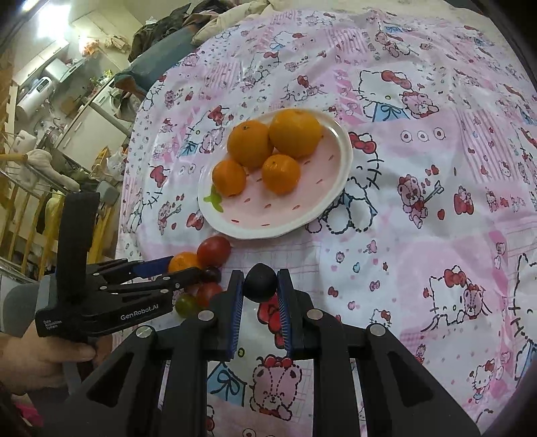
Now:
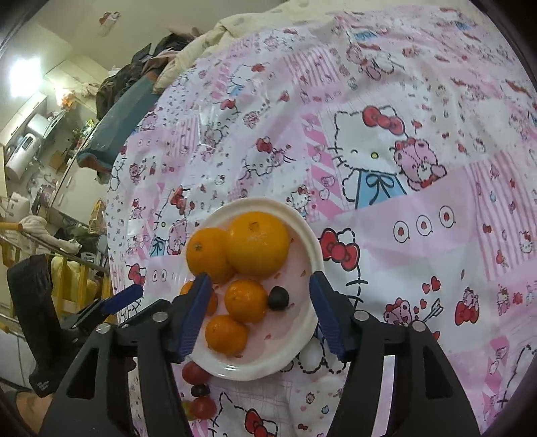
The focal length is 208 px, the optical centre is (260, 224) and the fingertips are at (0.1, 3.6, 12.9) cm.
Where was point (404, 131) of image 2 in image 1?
[411, 88]
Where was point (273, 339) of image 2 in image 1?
[302, 207]
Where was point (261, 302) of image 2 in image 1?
[296, 170]
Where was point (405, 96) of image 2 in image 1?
[415, 70]
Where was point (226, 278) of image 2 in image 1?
[261, 161]
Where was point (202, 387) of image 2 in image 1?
[215, 271]
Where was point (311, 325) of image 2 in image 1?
[340, 186]
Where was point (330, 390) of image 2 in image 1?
[359, 246]
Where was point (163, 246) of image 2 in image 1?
[195, 148]
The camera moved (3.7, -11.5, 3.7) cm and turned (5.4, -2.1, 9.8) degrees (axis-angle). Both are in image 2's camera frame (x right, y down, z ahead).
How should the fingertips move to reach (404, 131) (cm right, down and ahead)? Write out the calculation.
Match in image 1: (411, 88)
Lens distortion: too large to triangulate
Depth by eye: about 16.3 cm
Right of the camera: about 15.2 cm
Down from the camera: about -9.7 cm
From the fingertips = (right, down, depth) - fingertips = (15.2, -9.7, 16.3) - (0.1, 3.6, 12.9) = (15.1, -13.3, 3.4) cm
Is that point where the fingertips would close? no
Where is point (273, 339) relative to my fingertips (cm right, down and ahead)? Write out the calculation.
Match in image 1: (302, 207)
Lens distortion: too large to triangulate
Depth by eye: about 17.5 cm
Right of the camera: about 1.2 cm
Down from the camera: about 11.0 cm
From the fingertips = (right, down, depth) - fingertips = (1.2, 11.0, 17.5) - (0.1, 3.6, 12.9) = (1.1, 7.4, 4.6) cm
Is that point where the fingertips would close? no
